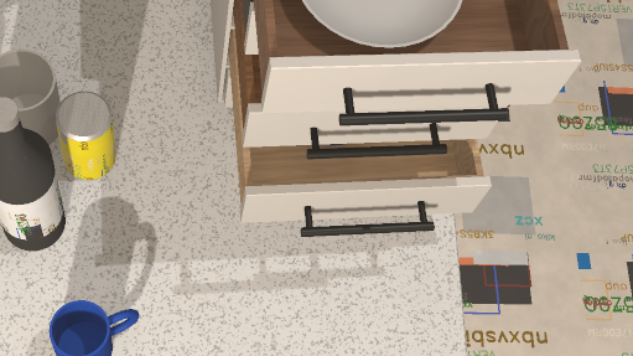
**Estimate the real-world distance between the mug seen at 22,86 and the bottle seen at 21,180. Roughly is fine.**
0.3 meters

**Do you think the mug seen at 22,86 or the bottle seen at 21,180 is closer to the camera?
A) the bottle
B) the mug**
A)

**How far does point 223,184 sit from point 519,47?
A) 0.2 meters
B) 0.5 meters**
B)

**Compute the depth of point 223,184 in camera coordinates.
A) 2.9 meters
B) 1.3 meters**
B)

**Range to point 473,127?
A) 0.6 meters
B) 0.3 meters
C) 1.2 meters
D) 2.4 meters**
C)

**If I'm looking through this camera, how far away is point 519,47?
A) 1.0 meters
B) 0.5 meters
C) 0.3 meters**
A)

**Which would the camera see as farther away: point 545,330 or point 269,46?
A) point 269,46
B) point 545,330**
B)

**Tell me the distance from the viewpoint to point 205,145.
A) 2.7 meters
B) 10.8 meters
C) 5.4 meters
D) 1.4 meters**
D)

